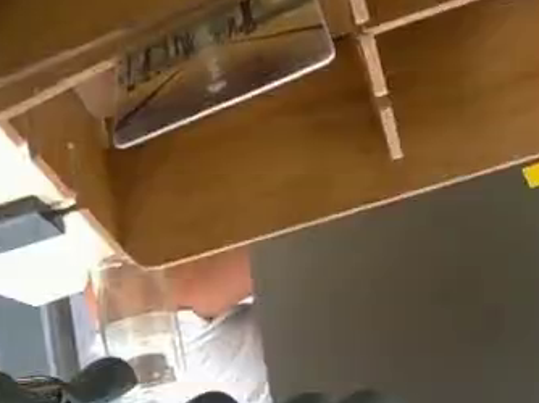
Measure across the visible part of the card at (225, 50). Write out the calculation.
Actual size: about 5.5 cm
Opposite edges: (115, 97), (320, 11)
Apparent size = sqrt((320 - 115)^2 + (97 - 11)^2) = 222 px
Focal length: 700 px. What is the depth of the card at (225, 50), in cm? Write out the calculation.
Depth = focal length * actual size / apparent size = 700 * 5.5 / 222 = 17.3 cm
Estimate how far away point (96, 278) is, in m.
0.614
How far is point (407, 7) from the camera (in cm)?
18.5
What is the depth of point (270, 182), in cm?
24.0
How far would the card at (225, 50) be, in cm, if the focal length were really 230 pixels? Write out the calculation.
Depth = focal length * actual size / apparent size = 230 * 5.5 / 222 = 5.7 cm
